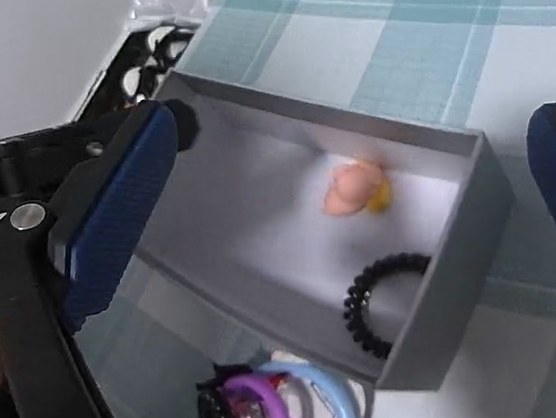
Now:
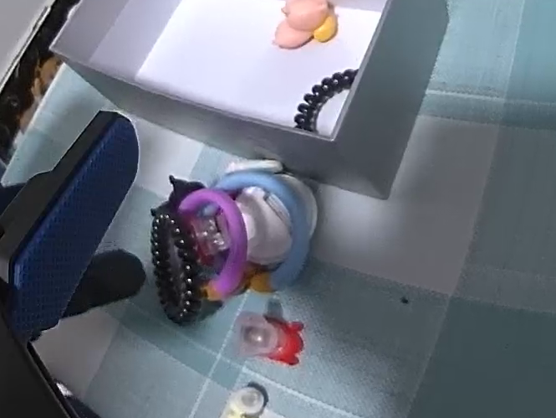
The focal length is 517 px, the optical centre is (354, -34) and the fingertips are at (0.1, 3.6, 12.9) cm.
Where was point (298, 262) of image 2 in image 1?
out of view
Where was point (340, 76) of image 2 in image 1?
[393, 259]
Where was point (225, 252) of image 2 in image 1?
out of view
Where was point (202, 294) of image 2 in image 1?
out of view
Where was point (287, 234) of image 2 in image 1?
out of view
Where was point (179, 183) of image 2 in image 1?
[223, 368]
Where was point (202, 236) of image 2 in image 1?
out of view
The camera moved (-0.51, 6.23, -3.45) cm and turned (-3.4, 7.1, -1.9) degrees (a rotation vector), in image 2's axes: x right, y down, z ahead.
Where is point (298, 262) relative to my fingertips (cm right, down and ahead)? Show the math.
Match in image 1: out of view, so can't triangulate
Depth by eye ~ 17.6 cm
Right of the camera ~ -2.1 cm
Down from the camera ~ 11.4 cm
Offset = (right, down, depth) - fingertips = (-2.1, 11.4, 17.6) - (0.1, 3.6, 12.9) = (-2.2, 7.8, 4.7) cm
Between the fingers? no
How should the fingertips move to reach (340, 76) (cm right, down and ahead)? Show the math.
Match in image 1: (393, 259)
Lens distortion: too large to triangulate
Depth by eye ~ 23.8 cm
Right of the camera = (x - centre x) * depth / focal length = (340 - 354) * 23.8 / 517 = -0.6 cm
Down from the camera = (y - centre y) * depth / focal length = (76 - (-34)) * 23.8 / 517 = 5.1 cm
Offset = (right, down, depth) - fingertips = (-0.6, 5.1, 23.8) - (0.1, 3.6, 12.9) = (-0.7, 1.5, 10.9) cm
Between the fingers? no
